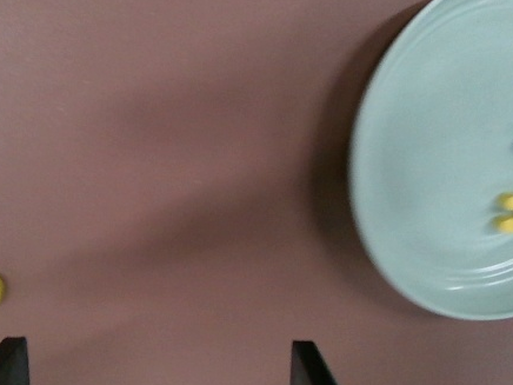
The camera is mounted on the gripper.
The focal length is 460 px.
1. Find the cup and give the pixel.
not in frame
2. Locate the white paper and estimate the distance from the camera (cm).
white paper not visible
